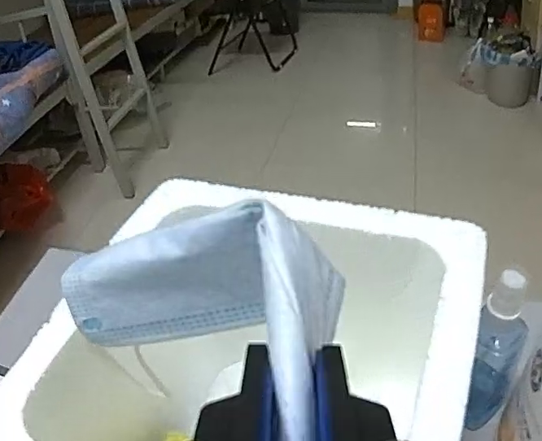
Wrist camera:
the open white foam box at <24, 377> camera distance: 0.18 meters.
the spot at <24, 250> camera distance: 1.72 meters.
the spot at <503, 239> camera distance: 1.51 meters.
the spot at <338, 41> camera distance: 3.07 meters.
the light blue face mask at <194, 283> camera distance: 0.16 meters.
